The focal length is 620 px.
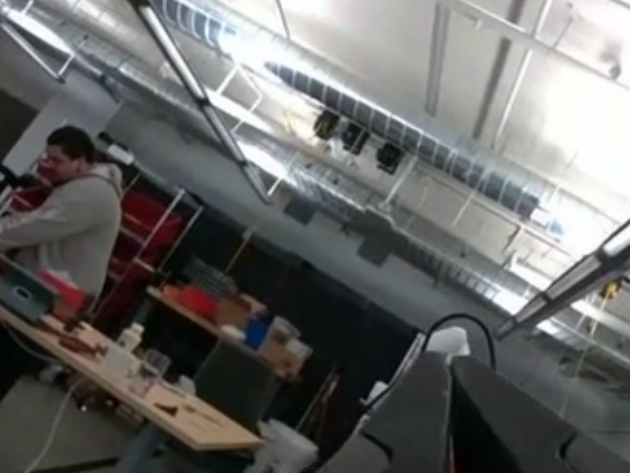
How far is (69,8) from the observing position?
5.239 m

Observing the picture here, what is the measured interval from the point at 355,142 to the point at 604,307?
7.934ft

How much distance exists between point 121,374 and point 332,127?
341.2 cm

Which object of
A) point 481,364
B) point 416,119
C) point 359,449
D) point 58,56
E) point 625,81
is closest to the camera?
point 359,449

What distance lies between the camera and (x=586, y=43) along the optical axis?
3073 mm

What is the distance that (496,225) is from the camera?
16.177 feet

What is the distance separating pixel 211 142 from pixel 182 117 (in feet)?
1.020

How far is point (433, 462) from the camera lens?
0.064 m

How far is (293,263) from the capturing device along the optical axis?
5.319 meters

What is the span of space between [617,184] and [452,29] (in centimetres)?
144.9

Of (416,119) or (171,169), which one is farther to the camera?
(171,169)

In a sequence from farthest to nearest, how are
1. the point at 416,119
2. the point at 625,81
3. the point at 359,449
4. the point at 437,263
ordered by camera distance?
the point at 437,263
the point at 416,119
the point at 625,81
the point at 359,449

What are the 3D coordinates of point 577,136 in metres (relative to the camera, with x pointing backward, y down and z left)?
(-3.703, -0.618, -1.620)

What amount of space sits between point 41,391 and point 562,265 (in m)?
3.910

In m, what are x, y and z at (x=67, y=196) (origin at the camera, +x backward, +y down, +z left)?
(-2.930, -0.172, 1.085)

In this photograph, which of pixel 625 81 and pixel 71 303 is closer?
pixel 71 303

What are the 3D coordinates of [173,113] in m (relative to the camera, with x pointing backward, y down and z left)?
(-5.650, -1.050, 1.200)

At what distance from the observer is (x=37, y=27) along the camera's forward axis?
17.961 ft

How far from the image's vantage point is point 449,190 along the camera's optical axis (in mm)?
5016

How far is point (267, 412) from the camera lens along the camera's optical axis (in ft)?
15.906

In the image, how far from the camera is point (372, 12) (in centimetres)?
395.6

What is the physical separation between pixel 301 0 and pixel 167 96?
1610mm

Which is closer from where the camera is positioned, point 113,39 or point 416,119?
point 416,119
